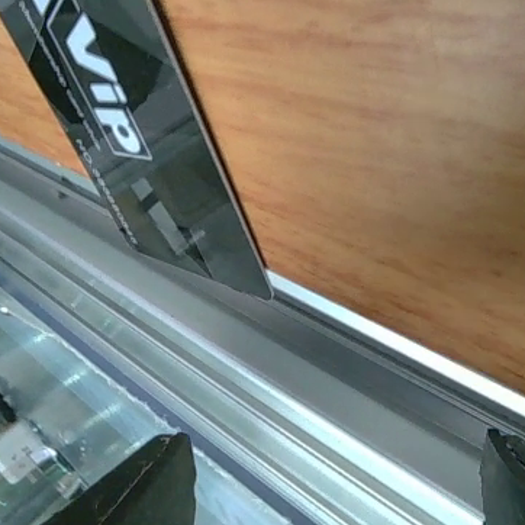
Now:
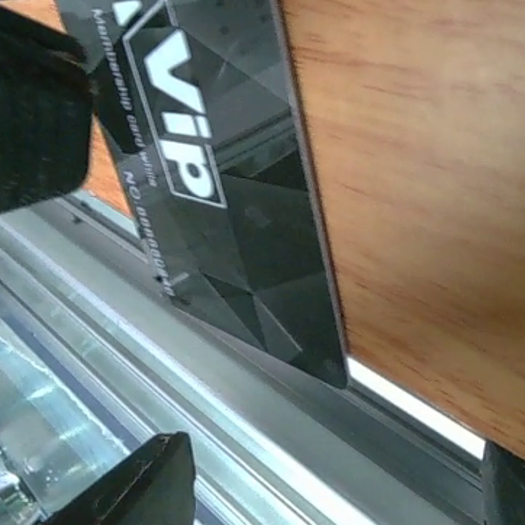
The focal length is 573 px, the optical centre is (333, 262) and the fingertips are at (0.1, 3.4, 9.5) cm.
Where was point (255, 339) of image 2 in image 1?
[203, 270]
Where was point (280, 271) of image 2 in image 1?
[204, 207]
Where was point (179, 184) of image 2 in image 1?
[116, 145]
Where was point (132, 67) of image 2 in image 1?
[59, 49]
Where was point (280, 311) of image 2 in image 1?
[211, 240]
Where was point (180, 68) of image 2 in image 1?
[92, 46]
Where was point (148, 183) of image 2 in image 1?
[95, 147]
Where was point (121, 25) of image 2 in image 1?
[42, 14]
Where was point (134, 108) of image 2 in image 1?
[68, 83]
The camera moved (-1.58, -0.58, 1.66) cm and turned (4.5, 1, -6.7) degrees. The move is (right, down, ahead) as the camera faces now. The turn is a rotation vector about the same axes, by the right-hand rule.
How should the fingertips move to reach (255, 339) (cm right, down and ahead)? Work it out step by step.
Match in image 1: (203, 270)
Lens distortion: small
Corrected for the turn = (203, 270) rotated by (-4.5, -1, 6.7) degrees = (189, 299)
Parallax in x = 189 - 255 = -66 px
Pixels from centre = 189 - 333 = -144 px
Depth = (focal length · move right - pixels from centre · move ahead) / parallax = (573 · (-1.58) - (-144) · 1.66) / (-66) = (-905.34 - (-239.04)) / (-66) = -666.3 / (-66) = 10.1 cm
Right of the camera = (x - centre x) · depth / focal length = (255 - 333) · 10.1 / 573 = -1.4 cm
Down from the camera = (y - centre y) · depth / focal length = (339 - 262) · 10.1 / 573 = 1.4 cm
Offset = (right, down, depth) - fingertips = (-1.4, 1.4, 10.1) - (0.1, 3.4, 9.5) = (-1.5, -2.0, 0.6) cm
Between the fingers? maybe
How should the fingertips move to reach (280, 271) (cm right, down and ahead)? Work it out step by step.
Match in image 1: (204, 207)
Lens distortion: small
Corrected for the turn = (204, 207) rotated by (-4.5, -1, 6.7) degrees = (199, 237)
Parallax in x = 199 - 280 = -81 px
Pixels from centre = 199 - 333 = -134 px
Depth = (focal length · move right - pixels from centre · move ahead) / parallax = (573 · (-1.58) - (-134) · 1.66) / (-81) = (-905.34 - (-222.44)) / (-81) = -682.9 / (-81) = 8.4 cm
Right of the camera = (x - centre x) · depth / focal length = (280 - 333) · 8.4 / 573 = -0.8 cm
Down from the camera = (y - centre y) · depth / focal length = (271 - 262) · 8.4 / 573 = 0.1 cm
Offset = (right, down, depth) - fingertips = (-0.8, 0.1, 8.4) - (0.1, 3.4, 9.5) = (-0.9, -3.3, -1.1) cm
Between the fingers? no
